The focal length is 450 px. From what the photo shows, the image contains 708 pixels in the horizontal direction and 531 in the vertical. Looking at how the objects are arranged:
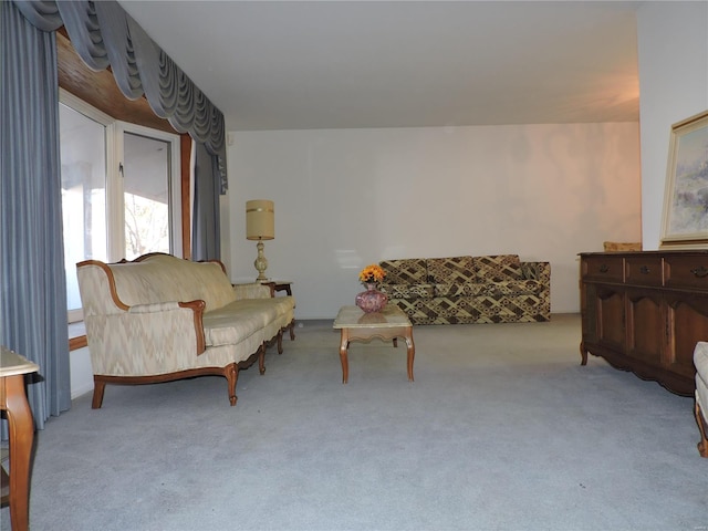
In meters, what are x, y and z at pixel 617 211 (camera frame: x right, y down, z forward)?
(3.69, -0.75, 6.34)

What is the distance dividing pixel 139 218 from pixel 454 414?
149 inches

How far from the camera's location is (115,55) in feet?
9.25

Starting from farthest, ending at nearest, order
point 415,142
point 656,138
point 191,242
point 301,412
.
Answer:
1. point 415,142
2. point 191,242
3. point 656,138
4. point 301,412

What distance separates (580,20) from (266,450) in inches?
144

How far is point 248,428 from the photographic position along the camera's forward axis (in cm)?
222

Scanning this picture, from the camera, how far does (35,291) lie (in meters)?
2.29

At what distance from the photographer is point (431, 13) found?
3.23m

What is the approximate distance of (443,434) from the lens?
2088 millimetres

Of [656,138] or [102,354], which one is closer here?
[102,354]

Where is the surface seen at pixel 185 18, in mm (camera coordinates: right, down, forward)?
(-1191, -1745, 3203)

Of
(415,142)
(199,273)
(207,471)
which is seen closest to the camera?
(207,471)

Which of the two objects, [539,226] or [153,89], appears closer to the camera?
[153,89]

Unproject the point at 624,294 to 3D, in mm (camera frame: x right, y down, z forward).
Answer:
(1736, 188, 2912)

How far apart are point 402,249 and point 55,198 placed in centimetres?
446

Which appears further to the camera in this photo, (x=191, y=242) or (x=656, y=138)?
(x=191, y=242)

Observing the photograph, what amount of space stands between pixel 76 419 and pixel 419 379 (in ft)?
6.62

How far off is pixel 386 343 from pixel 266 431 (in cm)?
230

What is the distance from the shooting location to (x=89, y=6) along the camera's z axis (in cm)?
255

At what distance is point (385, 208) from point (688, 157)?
12.7ft

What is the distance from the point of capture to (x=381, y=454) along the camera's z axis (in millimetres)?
1882

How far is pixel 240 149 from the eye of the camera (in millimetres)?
6305

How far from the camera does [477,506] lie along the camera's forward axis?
4.83ft
